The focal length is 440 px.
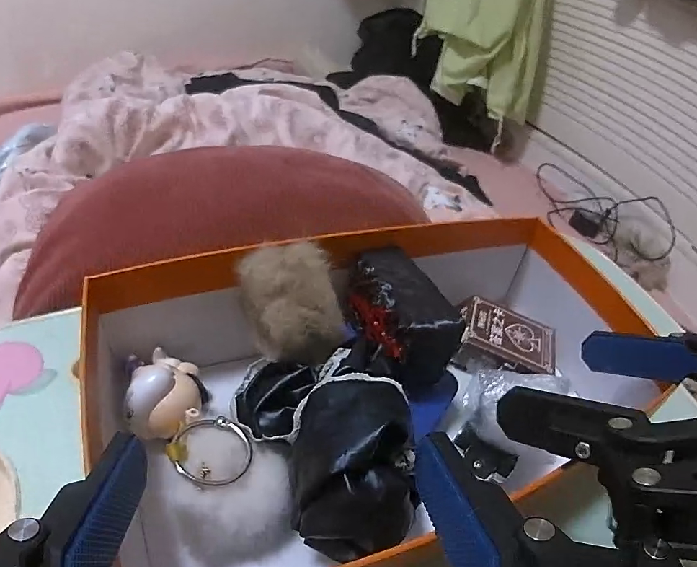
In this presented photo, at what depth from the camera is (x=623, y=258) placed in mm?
753

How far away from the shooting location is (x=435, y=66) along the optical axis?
3.332ft

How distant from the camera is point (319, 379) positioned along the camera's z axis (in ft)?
0.548

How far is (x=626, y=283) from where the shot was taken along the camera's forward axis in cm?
33.8

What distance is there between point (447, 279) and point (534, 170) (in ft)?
3.111

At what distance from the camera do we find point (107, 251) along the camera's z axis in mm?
248

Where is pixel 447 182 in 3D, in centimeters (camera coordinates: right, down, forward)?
(15.0, -14.9, 63.9)

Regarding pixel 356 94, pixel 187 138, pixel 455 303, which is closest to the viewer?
pixel 455 303

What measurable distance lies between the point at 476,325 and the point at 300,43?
129.8cm

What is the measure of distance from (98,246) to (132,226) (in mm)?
26

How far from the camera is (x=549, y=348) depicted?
0.212 meters

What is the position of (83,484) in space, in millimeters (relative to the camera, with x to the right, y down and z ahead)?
(-56, 43, 75)

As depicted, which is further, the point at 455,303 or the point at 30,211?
the point at 30,211

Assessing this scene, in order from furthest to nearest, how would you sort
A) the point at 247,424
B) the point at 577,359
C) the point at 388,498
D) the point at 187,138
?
the point at 187,138 > the point at 577,359 > the point at 247,424 > the point at 388,498

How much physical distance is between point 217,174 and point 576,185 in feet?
2.912

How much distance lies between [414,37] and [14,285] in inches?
43.29

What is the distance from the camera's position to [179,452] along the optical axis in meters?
0.157

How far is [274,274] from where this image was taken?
0.170 metres

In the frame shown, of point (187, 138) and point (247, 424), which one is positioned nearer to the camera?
point (247, 424)

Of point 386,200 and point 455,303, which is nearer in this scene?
point 455,303

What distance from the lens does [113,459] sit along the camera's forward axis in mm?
86

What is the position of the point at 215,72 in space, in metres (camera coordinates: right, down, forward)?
(-0.327, -0.563, 1.040)

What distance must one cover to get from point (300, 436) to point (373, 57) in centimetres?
126.1
